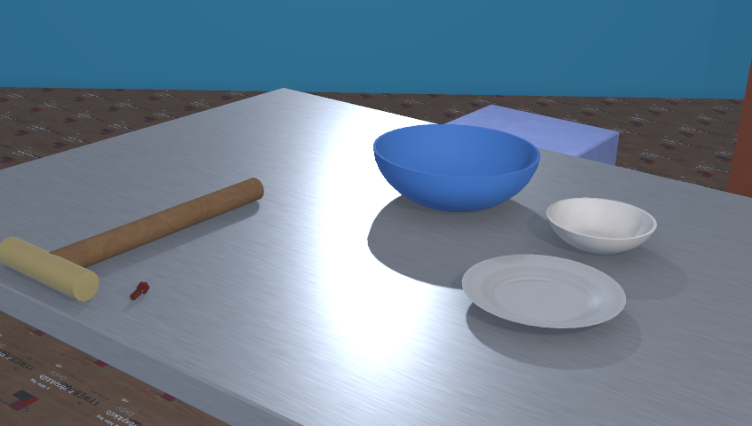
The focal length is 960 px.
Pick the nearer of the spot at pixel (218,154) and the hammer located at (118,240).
The hammer located at (118,240)
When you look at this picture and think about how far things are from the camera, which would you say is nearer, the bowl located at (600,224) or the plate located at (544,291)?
The plate
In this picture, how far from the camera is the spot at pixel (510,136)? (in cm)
About 111.0 cm
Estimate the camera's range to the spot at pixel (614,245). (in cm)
About 91.9 cm
